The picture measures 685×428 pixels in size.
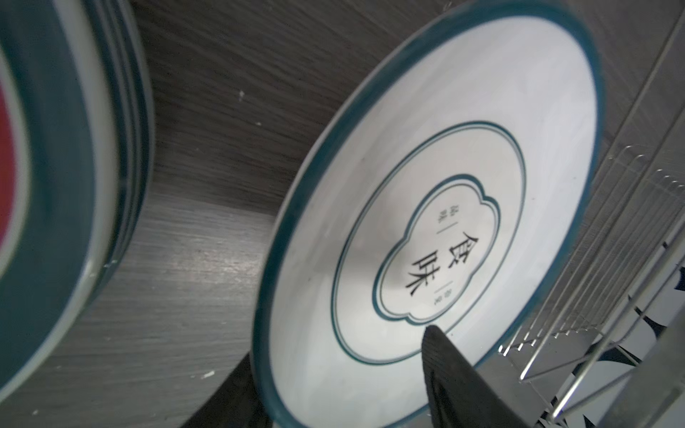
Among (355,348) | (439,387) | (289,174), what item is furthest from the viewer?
(289,174)

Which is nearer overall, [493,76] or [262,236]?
[493,76]

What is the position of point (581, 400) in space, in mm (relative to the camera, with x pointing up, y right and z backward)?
(-402, 501, -522)

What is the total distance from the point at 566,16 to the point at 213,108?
133mm

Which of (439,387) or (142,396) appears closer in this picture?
(439,387)

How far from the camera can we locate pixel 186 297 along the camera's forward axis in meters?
0.125

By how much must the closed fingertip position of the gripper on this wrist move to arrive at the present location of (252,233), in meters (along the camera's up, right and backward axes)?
(0.037, -0.052, -0.033)

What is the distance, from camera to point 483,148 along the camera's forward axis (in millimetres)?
98

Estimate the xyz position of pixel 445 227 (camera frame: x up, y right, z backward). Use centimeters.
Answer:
(-0.9, 4.2, -10.7)

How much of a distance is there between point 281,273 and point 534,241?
15.3 centimetres

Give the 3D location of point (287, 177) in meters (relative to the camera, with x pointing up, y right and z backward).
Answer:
(0.013, -0.033, -0.124)

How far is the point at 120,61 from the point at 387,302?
0.364 ft

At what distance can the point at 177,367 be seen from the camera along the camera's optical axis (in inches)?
5.41

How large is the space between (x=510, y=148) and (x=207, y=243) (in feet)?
0.487

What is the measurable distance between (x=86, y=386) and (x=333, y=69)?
192 mm

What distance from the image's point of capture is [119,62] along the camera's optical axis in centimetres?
5.7

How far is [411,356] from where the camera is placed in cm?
12.7

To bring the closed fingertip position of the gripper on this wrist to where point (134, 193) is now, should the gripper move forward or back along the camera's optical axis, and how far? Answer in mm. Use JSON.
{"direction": "back", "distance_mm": 25}

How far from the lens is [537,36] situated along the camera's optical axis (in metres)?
0.078

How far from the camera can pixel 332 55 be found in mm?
112

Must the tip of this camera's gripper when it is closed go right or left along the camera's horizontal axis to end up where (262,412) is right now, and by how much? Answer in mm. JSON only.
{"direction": "left", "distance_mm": 29}

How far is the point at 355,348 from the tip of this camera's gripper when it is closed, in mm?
10

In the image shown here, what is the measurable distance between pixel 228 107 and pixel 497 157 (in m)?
0.118

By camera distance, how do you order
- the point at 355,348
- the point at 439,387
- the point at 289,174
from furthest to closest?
the point at 289,174 → the point at 355,348 → the point at 439,387

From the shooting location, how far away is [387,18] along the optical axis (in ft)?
0.379

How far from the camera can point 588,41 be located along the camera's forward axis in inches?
3.58

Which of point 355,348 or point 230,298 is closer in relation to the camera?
point 355,348
